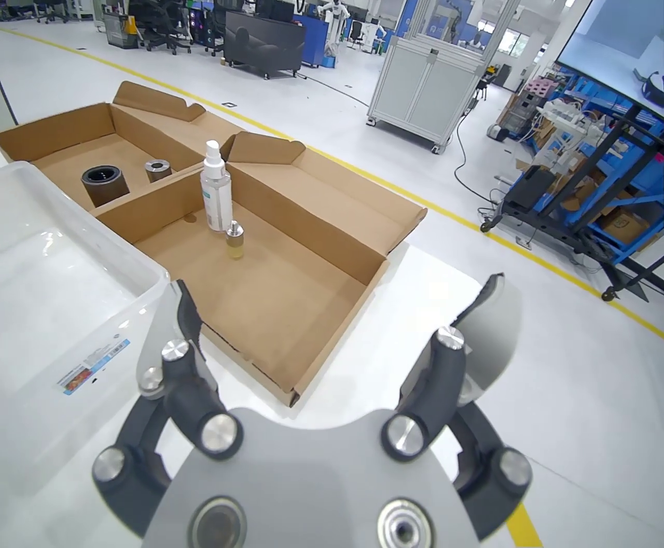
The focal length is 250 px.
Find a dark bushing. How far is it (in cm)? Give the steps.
Position in the image: (105, 183)
Endpoints: (87, 191), (122, 174)
Apparent size = √((122 - 87)² + (191 - 174)²) = 39 px
Physical size ≈ 5.1 cm
Depth = focal length · physical size / apparent size = 250 · 5.1 / 39 = 32.7 cm
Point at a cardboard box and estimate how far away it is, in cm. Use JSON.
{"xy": [321, 229], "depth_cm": 39.1}
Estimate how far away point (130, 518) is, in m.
0.054
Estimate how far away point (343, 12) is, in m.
5.607
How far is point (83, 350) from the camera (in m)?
0.192
